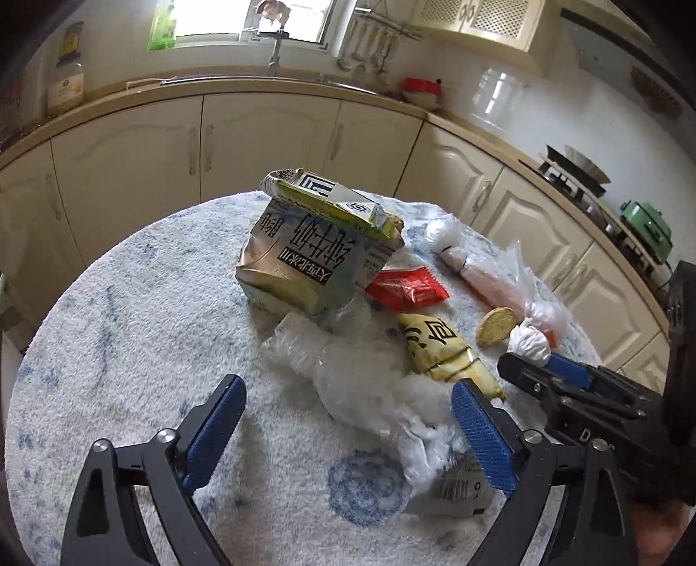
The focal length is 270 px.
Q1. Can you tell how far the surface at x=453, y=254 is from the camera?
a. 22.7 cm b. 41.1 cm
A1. a

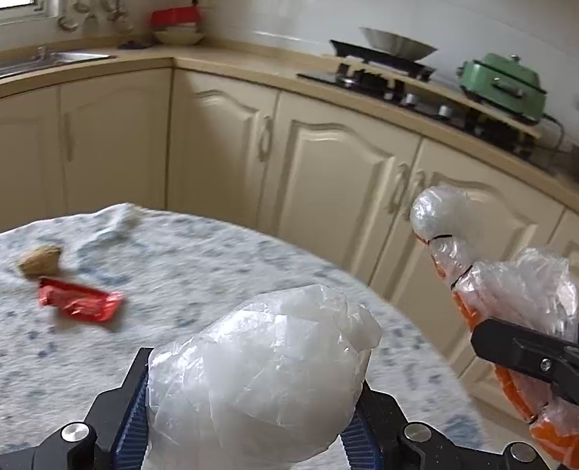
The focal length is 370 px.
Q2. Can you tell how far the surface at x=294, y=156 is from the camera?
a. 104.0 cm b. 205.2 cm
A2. a

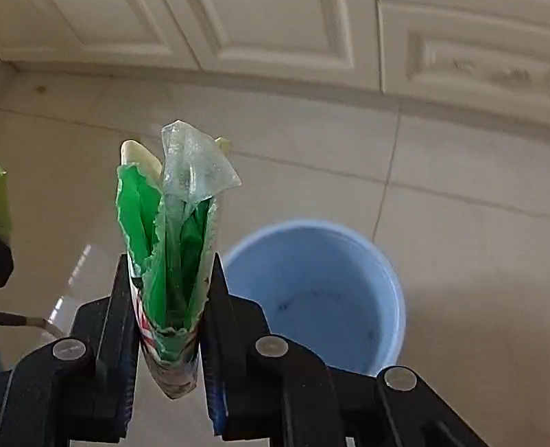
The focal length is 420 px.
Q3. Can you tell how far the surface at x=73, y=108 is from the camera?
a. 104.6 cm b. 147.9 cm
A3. a

